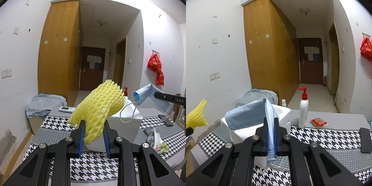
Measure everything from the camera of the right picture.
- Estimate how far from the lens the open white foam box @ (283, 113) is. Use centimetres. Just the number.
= 27.0
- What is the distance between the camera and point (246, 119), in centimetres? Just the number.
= 13.8
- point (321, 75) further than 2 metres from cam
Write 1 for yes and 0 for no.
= 1
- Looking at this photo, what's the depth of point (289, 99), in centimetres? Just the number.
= 231.0
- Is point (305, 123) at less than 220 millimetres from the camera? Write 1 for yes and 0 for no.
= 0
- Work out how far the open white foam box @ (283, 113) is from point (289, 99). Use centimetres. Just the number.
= 205.8
